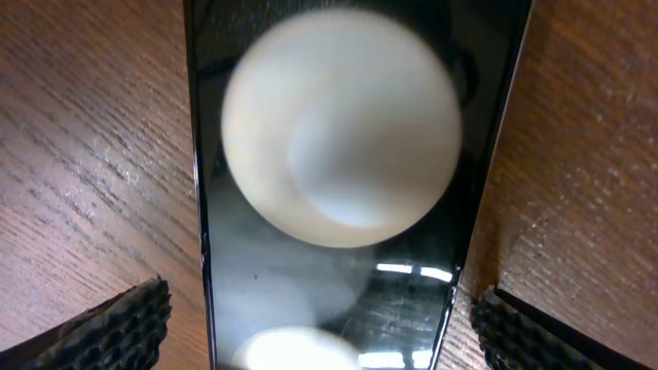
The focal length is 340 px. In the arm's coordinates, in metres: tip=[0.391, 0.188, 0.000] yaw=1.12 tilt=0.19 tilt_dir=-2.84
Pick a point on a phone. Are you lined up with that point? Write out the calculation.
Phone: pixel (360, 301)
Going straight down, the gripper lands at: (326, 301)
Error right in the image ≈ 0.010 m
Error up in the image ≈ 0.000 m
Image right, in the arm's axes = (cos(yaw), sin(yaw)) = (cos(1.12), sin(1.12)) = (0.436, 0.900)
Image up, in the arm's axes = (-sin(yaw), cos(yaw)) = (-0.900, 0.436)
Move = error right × image right + error up × image up = 0.010 × (0.436, 0.900) + 0.000 × (-0.900, 0.436) = (0.004, 0.009) m
Goal = tip + move = (0.391, 0.188) + (0.004, 0.009) = (0.395, 0.197) m
Distance to move = √(0.004² + 0.009²) = 0.010 m
Lined up (within 0.02 m)? 0.010 < 0.02, so yes
